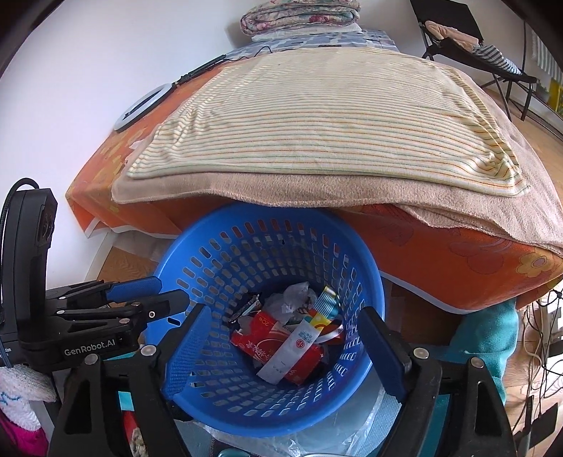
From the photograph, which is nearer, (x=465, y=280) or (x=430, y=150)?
(x=430, y=150)

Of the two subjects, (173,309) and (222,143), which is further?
(222,143)

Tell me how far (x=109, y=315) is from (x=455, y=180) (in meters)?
0.275

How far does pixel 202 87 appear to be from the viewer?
420 mm

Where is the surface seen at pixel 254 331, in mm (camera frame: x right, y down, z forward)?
(-47, 176, 347)

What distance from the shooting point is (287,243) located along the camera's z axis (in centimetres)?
31.4

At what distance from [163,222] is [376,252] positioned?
359 millimetres

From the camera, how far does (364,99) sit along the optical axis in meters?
0.236

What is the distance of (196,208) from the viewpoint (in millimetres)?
294

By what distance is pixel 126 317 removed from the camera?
0.106 m

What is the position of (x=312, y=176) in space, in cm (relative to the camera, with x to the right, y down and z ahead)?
(2.6, -4.4, 18.3)

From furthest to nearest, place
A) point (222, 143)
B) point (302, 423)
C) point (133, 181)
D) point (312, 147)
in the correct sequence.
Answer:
point (133, 181) → point (222, 143) → point (312, 147) → point (302, 423)

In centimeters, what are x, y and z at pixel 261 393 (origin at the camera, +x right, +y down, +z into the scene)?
(-2.8, 22.9, 24.4)

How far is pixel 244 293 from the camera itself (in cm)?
39.4

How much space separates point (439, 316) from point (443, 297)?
0.444ft

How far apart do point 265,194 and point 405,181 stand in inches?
4.66

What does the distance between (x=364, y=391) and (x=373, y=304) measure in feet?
0.879

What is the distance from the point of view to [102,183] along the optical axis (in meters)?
0.340

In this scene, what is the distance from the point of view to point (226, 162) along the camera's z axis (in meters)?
0.215

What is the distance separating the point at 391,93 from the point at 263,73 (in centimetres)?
25.6

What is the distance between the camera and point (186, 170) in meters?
0.223

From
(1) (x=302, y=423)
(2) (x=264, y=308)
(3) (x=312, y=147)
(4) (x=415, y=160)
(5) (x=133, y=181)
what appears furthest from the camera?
(2) (x=264, y=308)

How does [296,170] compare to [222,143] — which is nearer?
[296,170]
